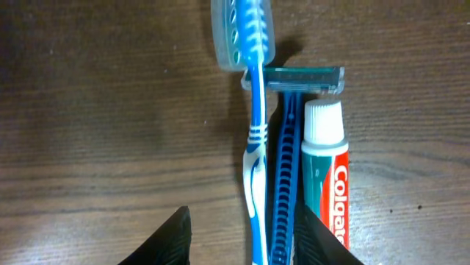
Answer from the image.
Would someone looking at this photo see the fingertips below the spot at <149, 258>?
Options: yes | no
no
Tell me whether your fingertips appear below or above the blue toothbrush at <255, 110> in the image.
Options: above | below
below
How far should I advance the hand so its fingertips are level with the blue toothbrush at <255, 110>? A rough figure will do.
3 cm
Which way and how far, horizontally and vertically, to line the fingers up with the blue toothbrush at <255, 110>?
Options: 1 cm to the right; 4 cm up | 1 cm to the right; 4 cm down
1 cm to the right; 4 cm up
